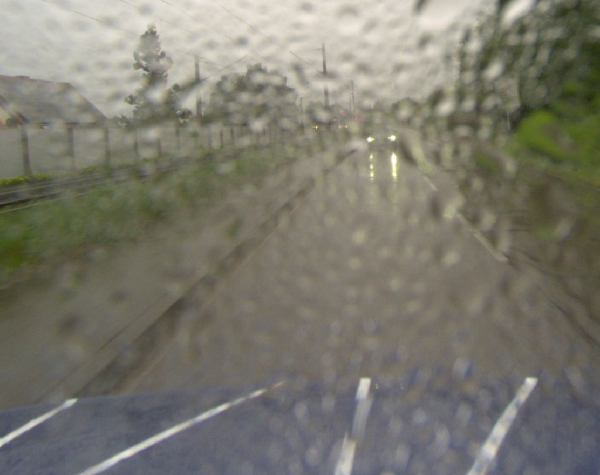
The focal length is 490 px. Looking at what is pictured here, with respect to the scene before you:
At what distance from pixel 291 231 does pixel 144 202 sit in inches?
92.5

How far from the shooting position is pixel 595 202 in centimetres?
895

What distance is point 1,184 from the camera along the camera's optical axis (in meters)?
17.4

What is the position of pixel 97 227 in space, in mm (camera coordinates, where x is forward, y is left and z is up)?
(6905, 2557, 197)

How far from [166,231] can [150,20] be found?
148 ft

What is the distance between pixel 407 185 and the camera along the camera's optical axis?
13.0 m

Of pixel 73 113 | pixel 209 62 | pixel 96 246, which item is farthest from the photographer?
pixel 73 113

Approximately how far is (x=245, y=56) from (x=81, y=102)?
21245 millimetres

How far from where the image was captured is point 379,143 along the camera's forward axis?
3145 centimetres

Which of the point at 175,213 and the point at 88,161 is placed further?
the point at 88,161

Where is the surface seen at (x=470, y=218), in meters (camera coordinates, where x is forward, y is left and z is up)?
(8.38, -3.00, 0.32)

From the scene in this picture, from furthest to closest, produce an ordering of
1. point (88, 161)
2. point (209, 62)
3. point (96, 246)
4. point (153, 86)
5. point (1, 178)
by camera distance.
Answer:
point (153, 86), point (209, 62), point (88, 161), point (1, 178), point (96, 246)

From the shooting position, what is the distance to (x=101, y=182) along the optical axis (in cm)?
1934

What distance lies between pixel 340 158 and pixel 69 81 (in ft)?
123

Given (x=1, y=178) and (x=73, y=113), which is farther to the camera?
(x=73, y=113)

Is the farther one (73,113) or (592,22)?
(73,113)

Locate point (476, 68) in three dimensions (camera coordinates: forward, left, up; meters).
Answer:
(28.32, -11.13, 10.40)

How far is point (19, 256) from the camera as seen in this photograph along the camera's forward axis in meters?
5.90

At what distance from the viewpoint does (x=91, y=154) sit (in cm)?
2218

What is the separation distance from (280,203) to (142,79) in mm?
42430

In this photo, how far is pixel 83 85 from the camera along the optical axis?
50.9 metres

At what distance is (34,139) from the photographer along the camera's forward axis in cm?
1885

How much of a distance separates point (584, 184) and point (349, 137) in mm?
36266
